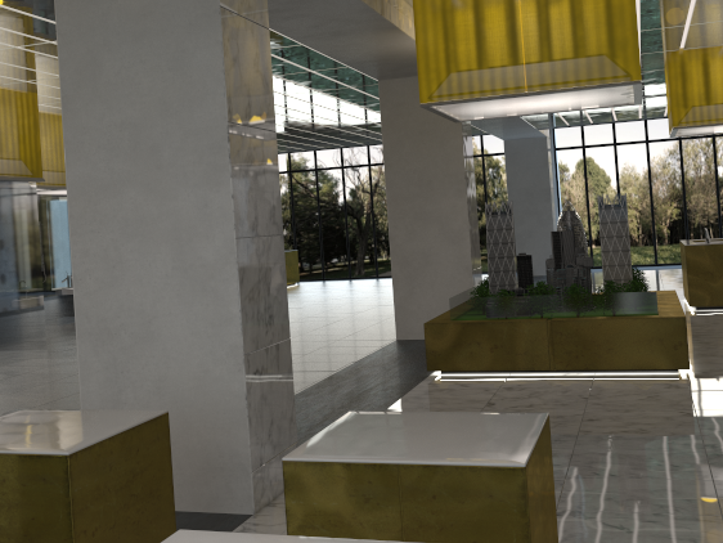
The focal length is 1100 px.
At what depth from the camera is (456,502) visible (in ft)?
19.5

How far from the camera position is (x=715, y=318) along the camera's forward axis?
24.7m

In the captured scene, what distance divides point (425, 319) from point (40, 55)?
30.8ft

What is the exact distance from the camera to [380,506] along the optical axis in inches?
237

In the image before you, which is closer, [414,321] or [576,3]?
[576,3]

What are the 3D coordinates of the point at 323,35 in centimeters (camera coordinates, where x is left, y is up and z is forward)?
(58, 364, 1696)

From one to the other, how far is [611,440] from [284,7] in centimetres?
672

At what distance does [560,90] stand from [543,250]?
28.6m

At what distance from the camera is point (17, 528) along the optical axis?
656 centimetres

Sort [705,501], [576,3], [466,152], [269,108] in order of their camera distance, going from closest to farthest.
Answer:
[705,501]
[269,108]
[576,3]
[466,152]

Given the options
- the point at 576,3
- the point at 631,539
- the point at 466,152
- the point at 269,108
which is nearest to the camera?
the point at 631,539

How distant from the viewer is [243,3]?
32.5ft

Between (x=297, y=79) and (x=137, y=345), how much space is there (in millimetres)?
16800

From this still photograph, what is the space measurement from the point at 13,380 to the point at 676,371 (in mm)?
10866

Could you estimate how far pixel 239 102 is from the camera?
31.7ft

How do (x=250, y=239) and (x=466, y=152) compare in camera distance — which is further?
(x=466, y=152)

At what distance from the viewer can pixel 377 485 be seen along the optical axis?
603 centimetres

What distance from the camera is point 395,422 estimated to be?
7126 millimetres

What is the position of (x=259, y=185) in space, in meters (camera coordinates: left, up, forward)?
(0.94, 0.78, 10.06)

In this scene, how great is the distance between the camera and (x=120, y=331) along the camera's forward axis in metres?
9.68

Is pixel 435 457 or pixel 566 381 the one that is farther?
pixel 566 381

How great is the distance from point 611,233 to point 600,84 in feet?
11.8

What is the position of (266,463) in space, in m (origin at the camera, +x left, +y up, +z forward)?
(0.86, -1.70, 9.86)
